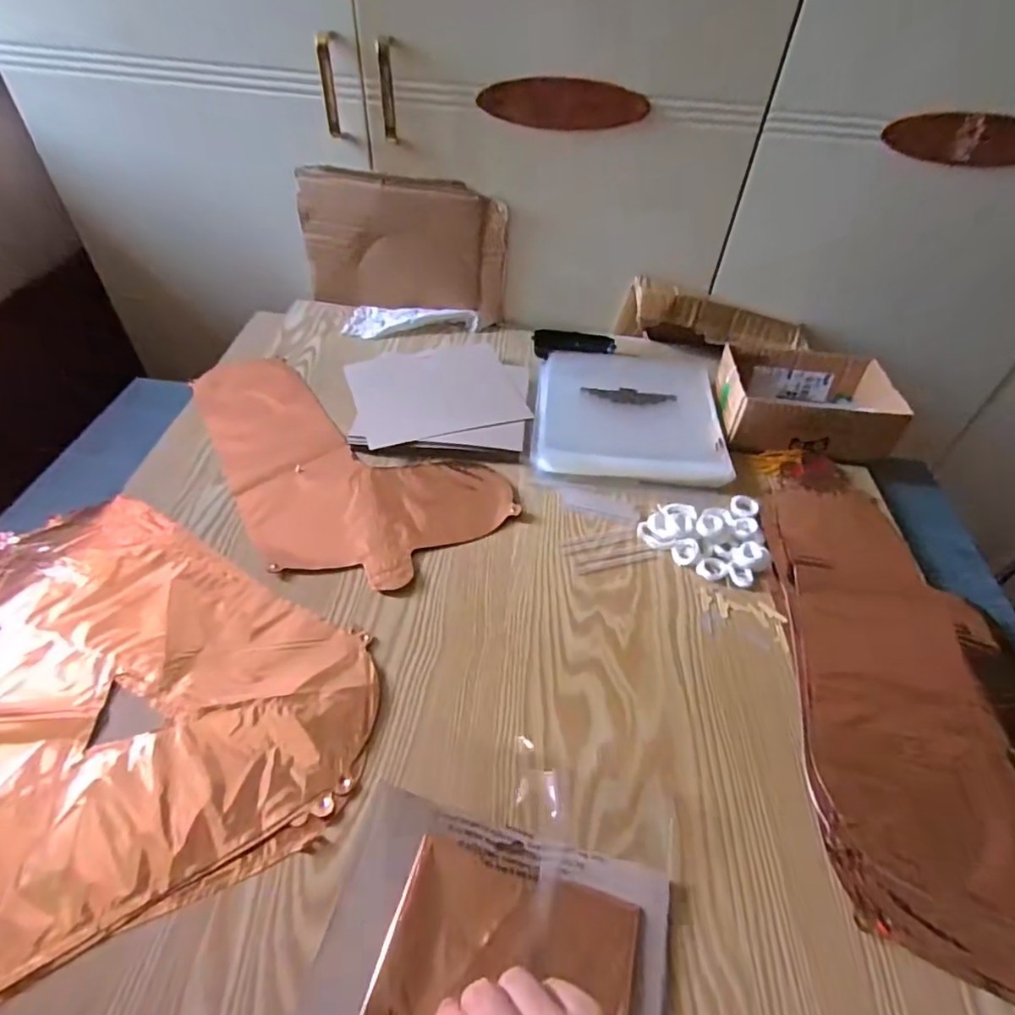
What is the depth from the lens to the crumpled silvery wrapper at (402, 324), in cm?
80.1
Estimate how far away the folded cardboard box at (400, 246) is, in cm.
78.4
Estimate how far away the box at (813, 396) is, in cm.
67.4
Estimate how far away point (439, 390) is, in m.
0.672
